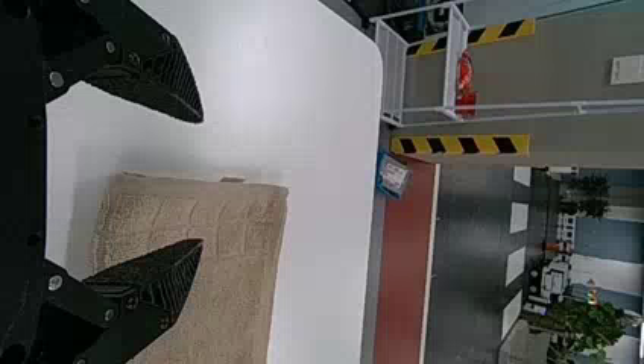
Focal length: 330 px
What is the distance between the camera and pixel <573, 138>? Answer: about 157 centimetres
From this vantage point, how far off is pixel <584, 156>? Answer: about 174 centimetres
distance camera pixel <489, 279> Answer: about 465 centimetres
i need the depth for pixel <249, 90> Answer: about 32 centimetres
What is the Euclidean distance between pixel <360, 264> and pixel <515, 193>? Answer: about 642 centimetres
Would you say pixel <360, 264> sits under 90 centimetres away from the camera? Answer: yep
